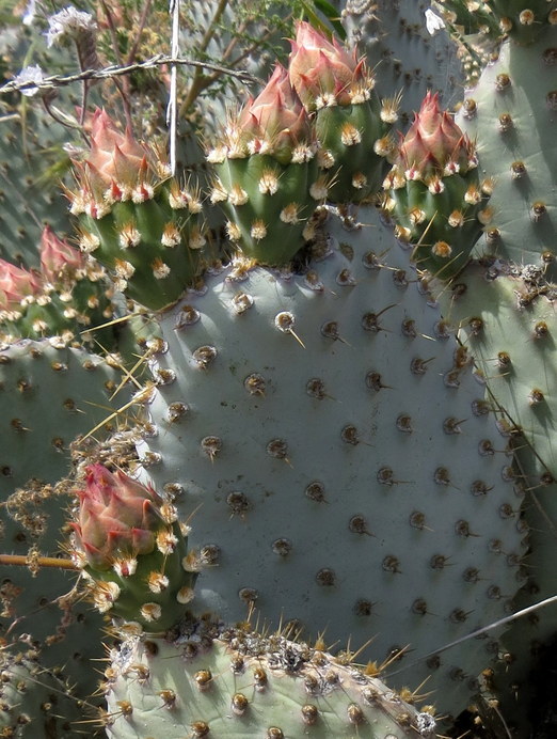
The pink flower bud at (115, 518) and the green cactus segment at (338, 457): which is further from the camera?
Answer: green cactus segment
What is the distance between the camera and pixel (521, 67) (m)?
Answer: 0.740
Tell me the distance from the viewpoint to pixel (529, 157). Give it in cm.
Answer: 74.4
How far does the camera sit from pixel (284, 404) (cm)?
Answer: 60.7
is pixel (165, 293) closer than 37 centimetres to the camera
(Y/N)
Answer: N
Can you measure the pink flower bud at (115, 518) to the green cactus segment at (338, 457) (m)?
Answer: 0.125
